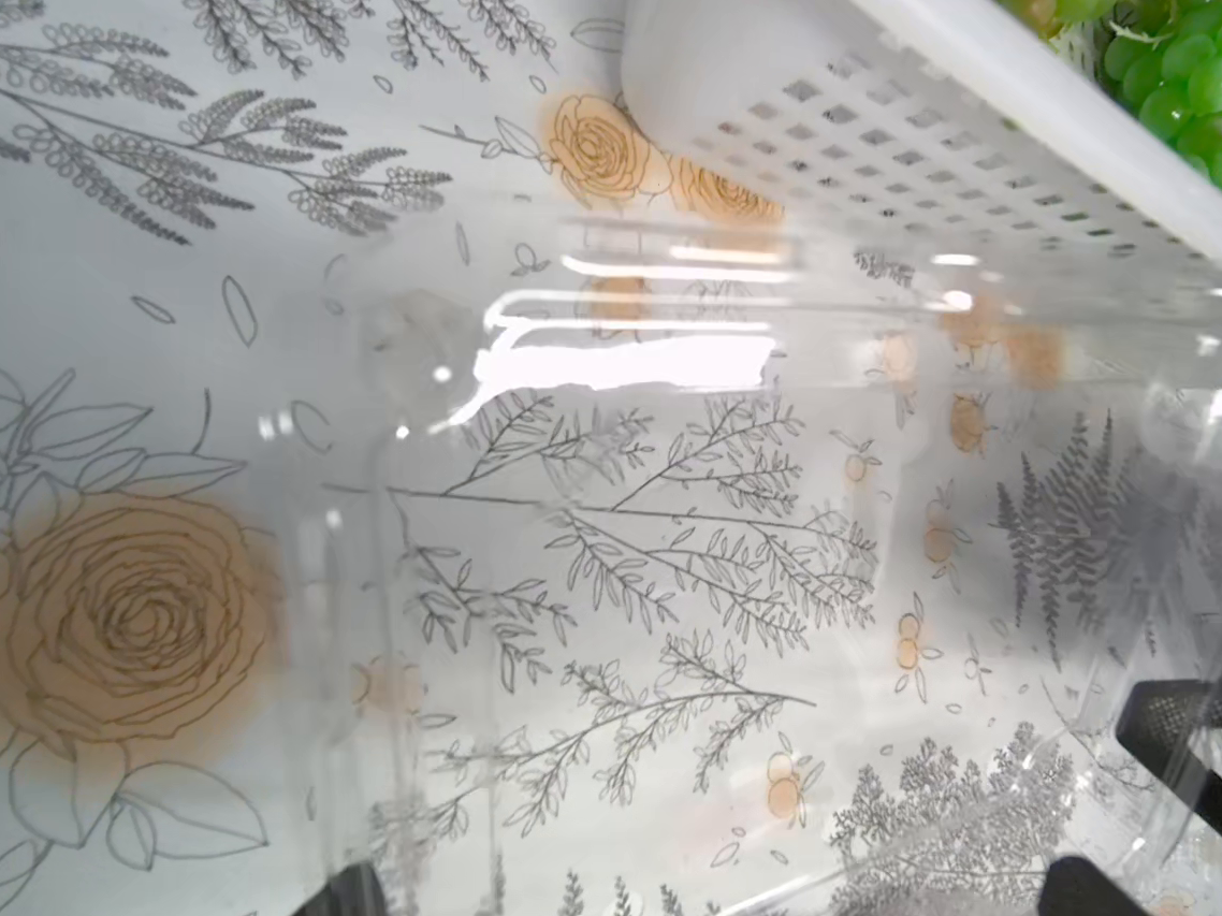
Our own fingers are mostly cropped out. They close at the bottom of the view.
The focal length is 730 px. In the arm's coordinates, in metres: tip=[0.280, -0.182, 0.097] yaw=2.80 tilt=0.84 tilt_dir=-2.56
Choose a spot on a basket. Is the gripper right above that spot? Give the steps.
Basket: at (827, 67)
Where the gripper would land: (501, 776)
Gap right in the picture: about 0.029 m
Gap up in the picture: about 0.128 m
Picture right, in the arm's axes = (cos(yaw), sin(yaw)) = (cos(2.80), sin(2.80)) = (-0.942, 0.335)
Picture up, in the arm's axes = (-sin(yaw), cos(yaw)) = (-0.335, -0.942)
Move = gap right * picture right + gap up * picture up = 0.029 * (-0.942, 0.335) + 0.128 * (-0.335, -0.942) = (-0.070, -0.111) m
Target = tip + move = (0.280, -0.182) + (-0.070, -0.111) = (0.210, -0.293) m
Length of the move = sqrt((-0.070)^2 + (-0.111)^2) = 0.131 m
Lined up (within 0.02 m)? 0.131 >= 0.02, so no
